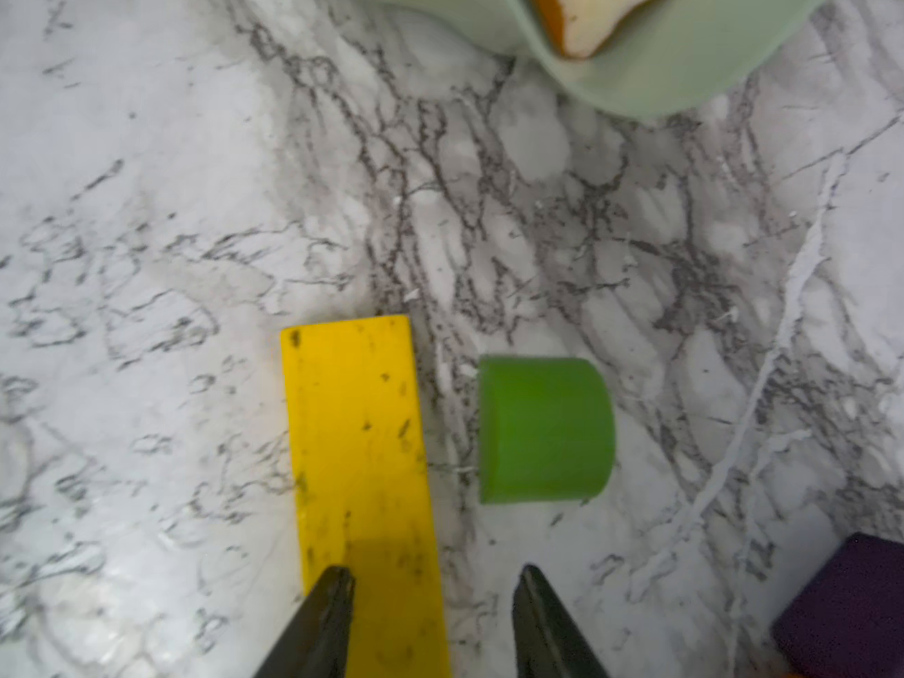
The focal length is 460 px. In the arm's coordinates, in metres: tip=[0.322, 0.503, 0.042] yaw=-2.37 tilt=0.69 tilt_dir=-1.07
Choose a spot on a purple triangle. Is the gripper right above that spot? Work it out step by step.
Purple triangle: at (887, 614)
Going straight down, the gripper lands at: (431, 589)
Gap right in the image ≈ 0.116 m
Gap up in the image ≈ -0.010 m
Image right, in the arm's axes = (cos(yaw), sin(yaw)) = (cos(-2.37), sin(-2.37)) = (-0.717, -0.697)
Image up, in the arm's axes = (-sin(yaw), cos(yaw)) = (0.697, -0.717)
Move = gap right × image right + gap up × image up = 0.116 × (-0.717, -0.697) + (-0.010) × (0.697, -0.717) = (-0.090, -0.074) m
New position = tip + move = (0.322, 0.503) + (-0.090, -0.074) = (0.232, 0.429) m
Length of the move = √((-0.090)² + (-0.074)²) = 0.117 m
Lined up (within 0.02 m)? 0.117 ≥ 0.02, so no
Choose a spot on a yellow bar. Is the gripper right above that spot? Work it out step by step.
Yellow bar: at (362, 480)
Going straight down, the gripper lands at: (431, 589)
Gap right in the image ≈ -0.017 m
Gap up in the image ≈ 0.022 m
Image right, in the arm's axes = (cos(yaw), sin(yaw)) = (cos(-2.37), sin(-2.37)) = (-0.717, -0.697)
Image up, in the arm's axes = (-sin(yaw), cos(yaw)) = (0.697, -0.717)
Move = gap right × image right + gap up × image up = -0.017 × (-0.717, -0.697) + 0.022 × (0.697, -0.717) = (0.028, -0.004) m
New position = tip + move = (0.322, 0.503) + (0.028, -0.004) = (0.350, 0.499) m
Length of the move = √(0.028² + (-0.004)²) = 0.028 m
Lined up (within 0.02 m)? 0.028 ≥ 0.02, so no
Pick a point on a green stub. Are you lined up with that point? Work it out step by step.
Green stub: at (545, 428)
Going straight down, the gripper lands at: (431, 589)
Gap right in the image ≈ 0.026 m
Gap up in the image ≈ 0.033 m
Image right, in the arm's axes = (cos(yaw), sin(yaw)) = (cos(-2.37), sin(-2.37)) = (-0.717, -0.697)
Image up, in the arm's axes = (-sin(yaw), cos(yaw)) = (0.697, -0.717)
Move = gap right × image right + gap up × image up = 0.026 × (-0.717, -0.697) + 0.033 × (0.697, -0.717) = (0.004, -0.042) m
New position = tip + move = (0.322, 0.503) + (0.004, -0.042) = (0.326, 0.461) m
Length of the move = √(0.004² + (-0.042)²) = 0.042 m
Lined up (within 0.02 m)? 0.042 ≥ 0.02, so no
